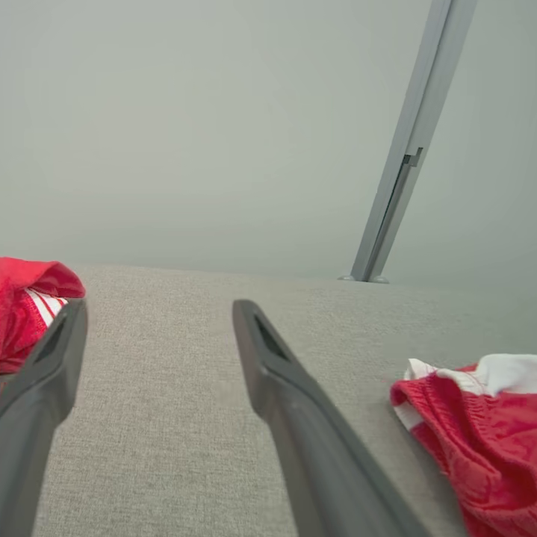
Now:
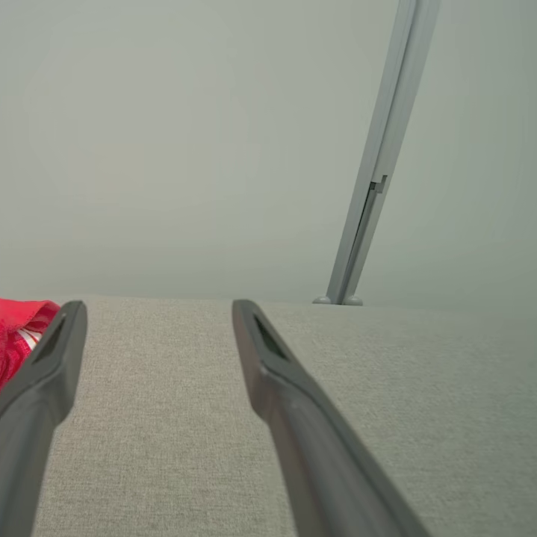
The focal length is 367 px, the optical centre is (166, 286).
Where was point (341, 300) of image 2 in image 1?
[367, 277]
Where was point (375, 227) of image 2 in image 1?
[405, 203]
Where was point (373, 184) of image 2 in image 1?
[407, 157]
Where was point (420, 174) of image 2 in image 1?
[458, 147]
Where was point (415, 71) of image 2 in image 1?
[458, 33]
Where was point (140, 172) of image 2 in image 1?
[160, 141]
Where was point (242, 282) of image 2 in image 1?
[262, 258]
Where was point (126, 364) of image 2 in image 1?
[135, 329]
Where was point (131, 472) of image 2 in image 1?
[132, 432]
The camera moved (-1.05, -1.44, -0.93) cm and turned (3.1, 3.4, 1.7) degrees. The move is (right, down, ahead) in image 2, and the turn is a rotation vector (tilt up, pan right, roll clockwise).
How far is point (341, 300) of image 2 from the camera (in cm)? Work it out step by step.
In image 1: (367, 277)
Lens distortion: small
Without the rotation = (367, 277) rotated by (-3.1, -3.4, -1.7) degrees = (339, 291)
Disparity in y = 291 - 300 = -9 px, too small to triangulate
Depth by eye ≈ 82.5 cm
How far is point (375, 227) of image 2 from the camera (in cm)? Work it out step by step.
In image 1: (405, 203)
Lens distortion: small
Without the rotation = (405, 203) rotated by (-3.1, -3.4, -1.7) degrees = (371, 220)
Disparity in y = 220 - 227 = -7 px, too small to triangulate
Depth by eye ≈ 74.5 cm
